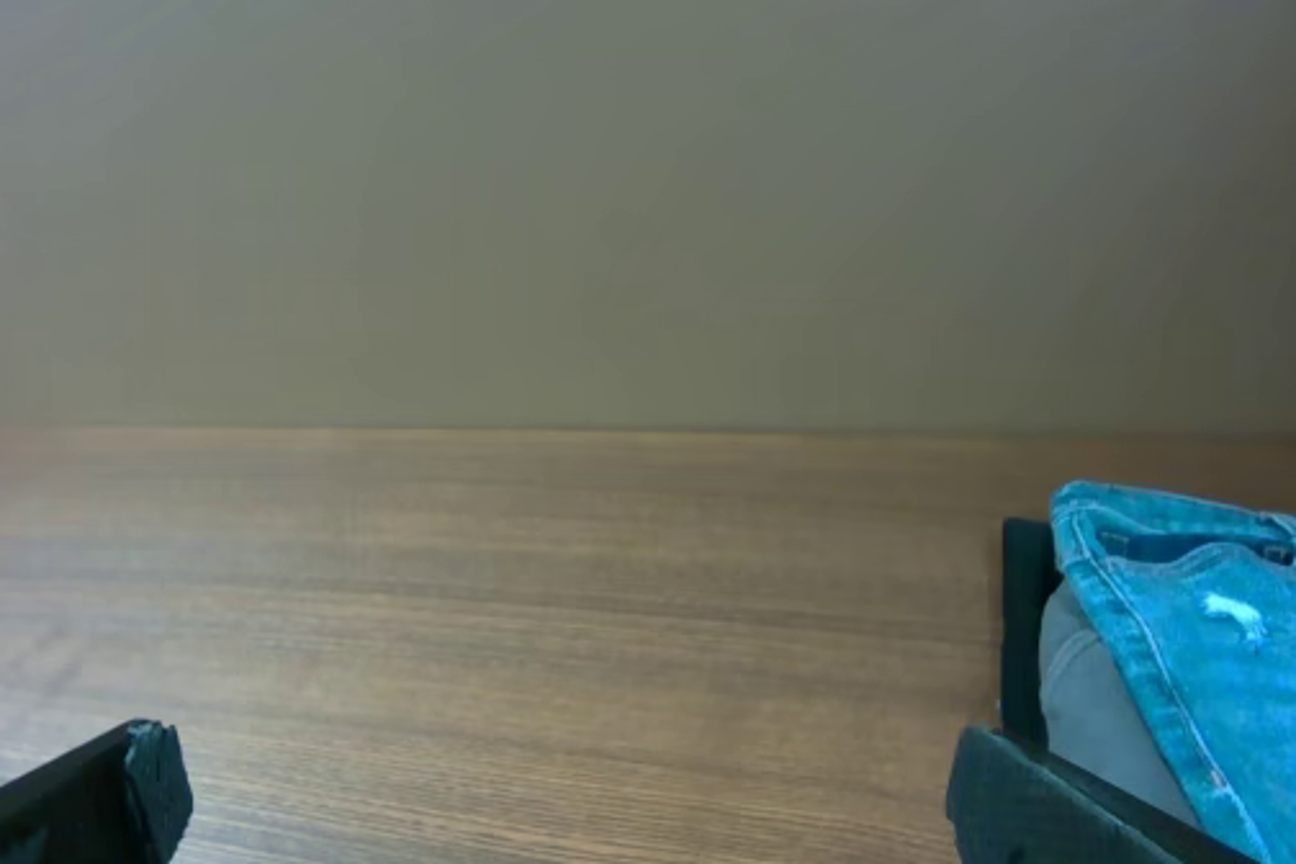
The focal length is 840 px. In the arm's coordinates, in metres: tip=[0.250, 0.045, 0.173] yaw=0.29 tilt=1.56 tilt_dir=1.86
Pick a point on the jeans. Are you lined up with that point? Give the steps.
Jeans: pixel (1261, 641)
Spot straight below the gripper: below the picture
Gap right in the picture: about 0.248 m
Gap up in the picture: about 0.183 m
Picture right, in the arm's axes = (cos(yaw), sin(yaw)) = (cos(0.29), sin(0.29)) = (0.958, 0.286)
Picture up, in the arm's axes = (-sin(yaw), cos(yaw)) = (-0.286, 0.958)
Move = gap right * picture right + gap up * picture up = 0.248 * (0.958, 0.286) + 0.183 * (-0.286, 0.958) = (0.185, 0.246) m
Goal = tip + move = (0.250, 0.045) + (0.185, 0.246) = (0.435, 0.291) m
Distance to move = sqrt(0.185^2 + 0.246^2) = 0.308 m
Lined up (within 0.02 m)? 0.308 >= 0.02, so no
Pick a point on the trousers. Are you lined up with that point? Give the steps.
Trousers: pixel (1094, 682)
Spot straight below the gripper: below the picture
Gap right in the picture: about 0.181 m
Gap up in the picture: about 0.172 m
Picture right, in the arm's axes = (cos(yaw), sin(yaw)) = (cos(0.29), sin(0.29)) = (0.958, 0.286)
Picture up, in the arm's axes = (-sin(yaw), cos(yaw)) = (-0.286, 0.958)
Move = gap right * picture right + gap up * picture up = 0.181 * (0.958, 0.286) + 0.172 * (-0.286, 0.958) = (0.124, 0.217) m
Goal = tip + move = (0.250, 0.045) + (0.124, 0.217) = (0.374, 0.262) m
Distance to move = sqrt(0.124^2 + 0.217^2) = 0.250 m
Lined up (within 0.02 m)? 0.250 >= 0.02, so no
